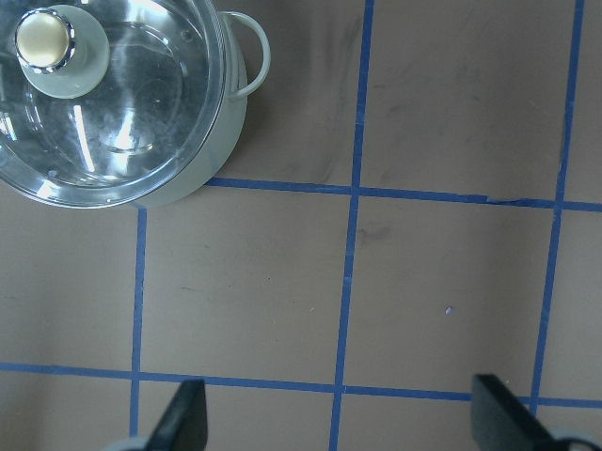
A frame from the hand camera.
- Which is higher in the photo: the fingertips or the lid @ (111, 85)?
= the lid @ (111, 85)
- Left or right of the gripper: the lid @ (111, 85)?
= left
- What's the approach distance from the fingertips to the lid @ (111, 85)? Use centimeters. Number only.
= 24.2
